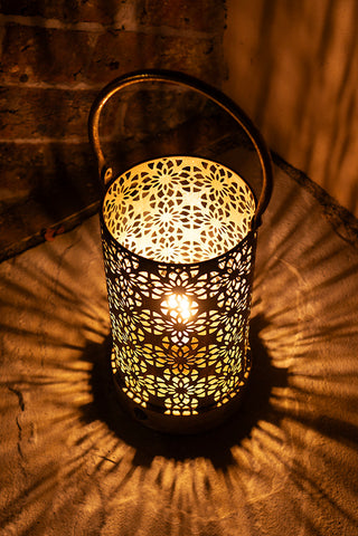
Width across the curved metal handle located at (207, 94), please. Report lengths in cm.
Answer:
12.0 cm
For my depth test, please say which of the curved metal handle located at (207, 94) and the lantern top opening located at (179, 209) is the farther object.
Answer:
the lantern top opening
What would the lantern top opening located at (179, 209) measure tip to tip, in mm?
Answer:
129 mm
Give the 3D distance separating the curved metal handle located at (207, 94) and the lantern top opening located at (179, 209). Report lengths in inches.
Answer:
7.0 in
